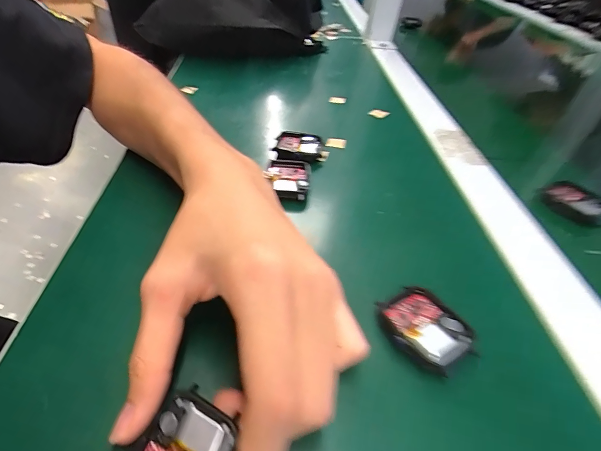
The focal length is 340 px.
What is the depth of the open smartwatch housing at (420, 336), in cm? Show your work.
Opposite edges: (381, 302), (454, 363)
True size ~ 5.2 cm
Apparent size = sqrt((454 - 381)**2 + (363 - 302)**2) = 95 px
Depth = focal length * true size / apparent size = 340 * 5.2 / 95 = 18.6 cm
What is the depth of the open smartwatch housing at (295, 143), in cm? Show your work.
Opposite edges: (276, 143), (323, 148)
True size ~ 4.5 cm
Apparent size = sqrt((323 - 276)**2 + (148 - 143)**2) = 47 px
Depth = focal length * true size / apparent size = 340 * 4.5 / 47 = 32.6 cm
